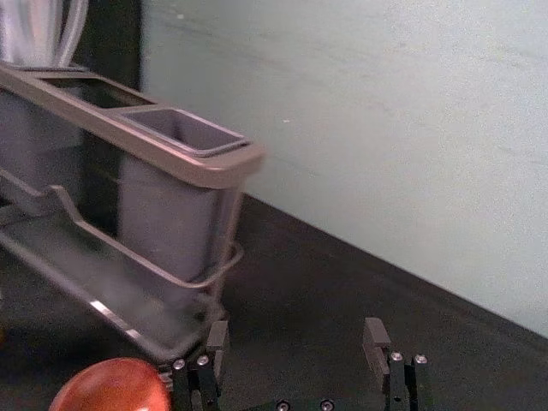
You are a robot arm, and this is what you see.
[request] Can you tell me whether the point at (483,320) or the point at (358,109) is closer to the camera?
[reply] The point at (483,320).
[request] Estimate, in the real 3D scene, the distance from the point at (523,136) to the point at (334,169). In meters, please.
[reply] 0.345 m.
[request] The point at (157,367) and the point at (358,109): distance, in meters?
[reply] 0.598 m.
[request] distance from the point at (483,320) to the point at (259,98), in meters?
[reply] 0.602 m.
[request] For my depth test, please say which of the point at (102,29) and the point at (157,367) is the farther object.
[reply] The point at (102,29).
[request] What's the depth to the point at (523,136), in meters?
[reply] 0.574 m.
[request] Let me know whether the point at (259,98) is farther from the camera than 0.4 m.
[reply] Yes.
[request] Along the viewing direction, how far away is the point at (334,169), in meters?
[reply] 0.749 m.
